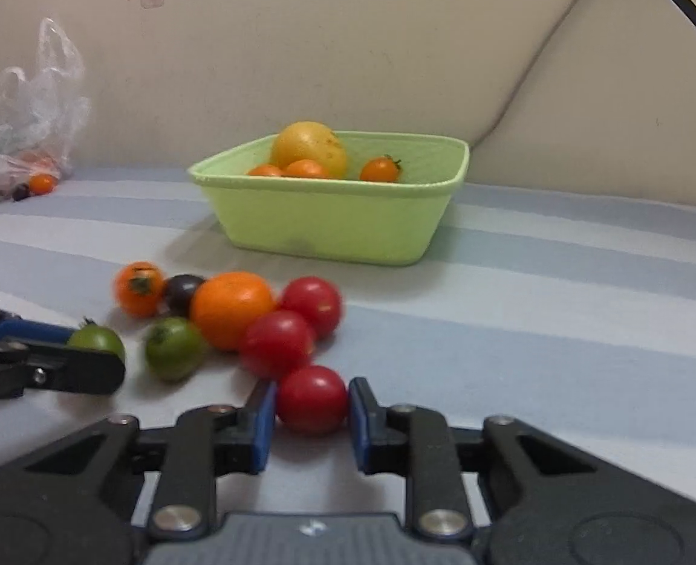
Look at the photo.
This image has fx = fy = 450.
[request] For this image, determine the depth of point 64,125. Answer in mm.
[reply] 480 millimetres
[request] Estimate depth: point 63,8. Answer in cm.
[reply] 43.5 centimetres
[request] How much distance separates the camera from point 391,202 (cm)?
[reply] 23.3 centimetres
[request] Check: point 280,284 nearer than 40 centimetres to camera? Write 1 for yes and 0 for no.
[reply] 1
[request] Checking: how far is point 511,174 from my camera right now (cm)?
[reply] 42.5 centimetres
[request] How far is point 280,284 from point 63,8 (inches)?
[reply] 21.3 inches
